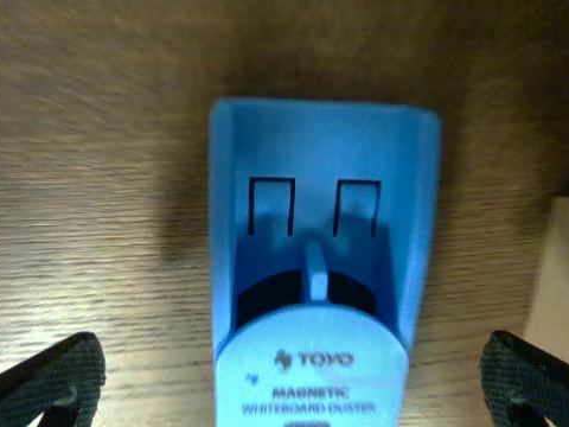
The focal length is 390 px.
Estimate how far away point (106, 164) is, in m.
0.10
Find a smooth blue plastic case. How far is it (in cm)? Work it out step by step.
Location: (323, 167)
Opposite edges: (211, 262), (426, 262)
Apparent size = 426 − 211 = 215 px
Actual size ≈ 5.3 cm
Distance = focal length × actual size / apparent size = 390 × 5.3 / 215 = 9.6 cm
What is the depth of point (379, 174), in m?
0.10
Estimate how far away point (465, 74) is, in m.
0.10
